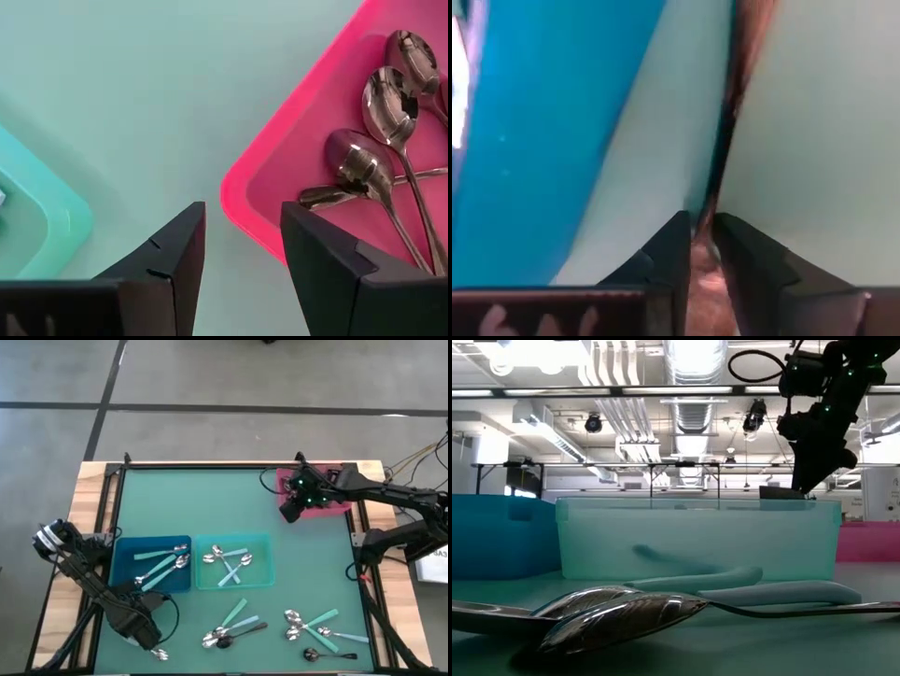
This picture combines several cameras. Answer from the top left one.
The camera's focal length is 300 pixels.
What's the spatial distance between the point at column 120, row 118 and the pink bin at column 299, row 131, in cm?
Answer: Roughly 14.2 cm
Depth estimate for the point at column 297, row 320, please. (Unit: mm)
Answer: Roughly 218 mm
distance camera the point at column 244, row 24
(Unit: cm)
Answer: Roughly 24.6 cm
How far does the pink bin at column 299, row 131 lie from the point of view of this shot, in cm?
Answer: Roughly 22.8 cm
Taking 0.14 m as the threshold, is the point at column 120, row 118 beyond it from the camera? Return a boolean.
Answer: True
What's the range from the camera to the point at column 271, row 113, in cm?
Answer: Roughly 23.6 cm
